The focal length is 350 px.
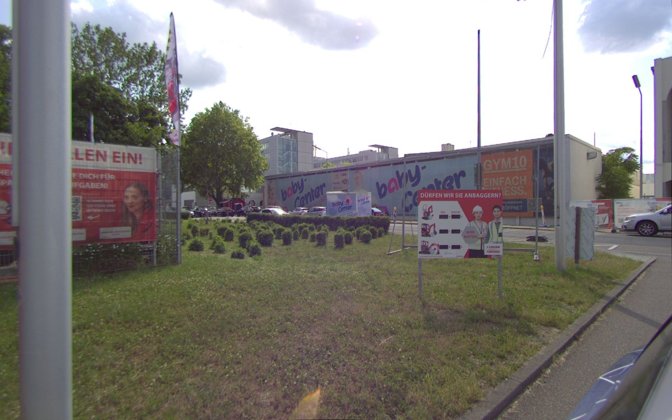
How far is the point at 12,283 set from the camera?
527 cm

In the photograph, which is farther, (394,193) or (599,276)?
(394,193)

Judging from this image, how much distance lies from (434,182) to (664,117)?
1901cm

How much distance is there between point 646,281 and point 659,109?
26.5m

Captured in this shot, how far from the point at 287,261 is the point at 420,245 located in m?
4.08

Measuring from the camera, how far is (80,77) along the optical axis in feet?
5.39

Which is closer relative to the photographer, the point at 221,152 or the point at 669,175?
the point at 669,175

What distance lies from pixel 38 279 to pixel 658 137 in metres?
34.6

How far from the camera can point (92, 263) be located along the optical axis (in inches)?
238

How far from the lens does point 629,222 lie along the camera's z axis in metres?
17.4

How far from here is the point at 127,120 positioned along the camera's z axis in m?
29.7

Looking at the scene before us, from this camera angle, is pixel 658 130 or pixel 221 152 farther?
pixel 221 152

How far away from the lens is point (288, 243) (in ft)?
40.1

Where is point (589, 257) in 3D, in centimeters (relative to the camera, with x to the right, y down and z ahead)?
(669, 128, 899)

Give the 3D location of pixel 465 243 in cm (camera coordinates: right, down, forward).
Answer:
(204, 55, 528)

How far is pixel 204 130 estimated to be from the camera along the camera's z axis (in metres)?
64.8

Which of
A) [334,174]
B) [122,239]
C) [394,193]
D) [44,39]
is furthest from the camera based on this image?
[334,174]

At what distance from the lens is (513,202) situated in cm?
3280

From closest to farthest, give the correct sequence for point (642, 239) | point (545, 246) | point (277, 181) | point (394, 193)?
point (545, 246) < point (642, 239) < point (394, 193) < point (277, 181)

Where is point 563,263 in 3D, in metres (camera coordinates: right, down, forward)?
(5.33, 1.28, 7.99)

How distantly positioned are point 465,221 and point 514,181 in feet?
103

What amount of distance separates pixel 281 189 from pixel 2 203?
188ft

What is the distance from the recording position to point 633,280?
6606 mm
